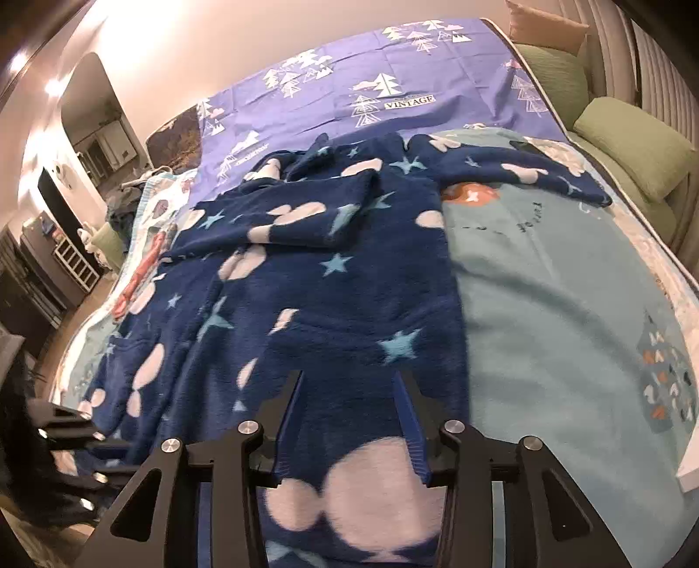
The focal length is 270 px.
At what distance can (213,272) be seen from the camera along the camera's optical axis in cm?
26.9

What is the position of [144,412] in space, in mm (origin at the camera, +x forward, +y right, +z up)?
(174, -186, -95)

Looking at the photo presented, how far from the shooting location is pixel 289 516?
0.104m

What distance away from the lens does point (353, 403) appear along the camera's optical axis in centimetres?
13.7

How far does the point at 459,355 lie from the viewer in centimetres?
13.6

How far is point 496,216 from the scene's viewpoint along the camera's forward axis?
0.744 ft

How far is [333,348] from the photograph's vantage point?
6.44 inches

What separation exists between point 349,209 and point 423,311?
0.452 ft

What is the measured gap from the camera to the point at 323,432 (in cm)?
13.1

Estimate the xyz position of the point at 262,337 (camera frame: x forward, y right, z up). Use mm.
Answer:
(188, -65, -22)

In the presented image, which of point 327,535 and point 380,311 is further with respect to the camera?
point 380,311

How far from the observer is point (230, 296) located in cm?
22.8

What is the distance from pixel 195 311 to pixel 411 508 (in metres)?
0.240

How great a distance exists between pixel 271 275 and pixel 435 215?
0.153 meters

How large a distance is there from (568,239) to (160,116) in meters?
1.971

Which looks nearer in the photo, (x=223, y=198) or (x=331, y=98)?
(x=223, y=198)

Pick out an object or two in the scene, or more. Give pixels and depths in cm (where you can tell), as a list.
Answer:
- dark shelf (39, 271)
- purple sheet (350, 78): 73.8 cm
- light blue blanket (559, 306): 15.5 cm

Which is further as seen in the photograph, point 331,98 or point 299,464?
point 331,98
